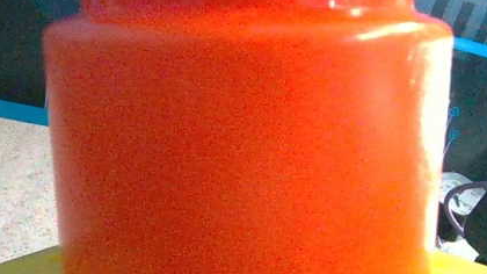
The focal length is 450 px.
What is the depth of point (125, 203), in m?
0.053
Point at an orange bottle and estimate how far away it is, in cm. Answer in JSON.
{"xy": [247, 73], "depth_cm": 4.9}
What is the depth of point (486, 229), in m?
0.424
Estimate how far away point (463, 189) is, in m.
0.496
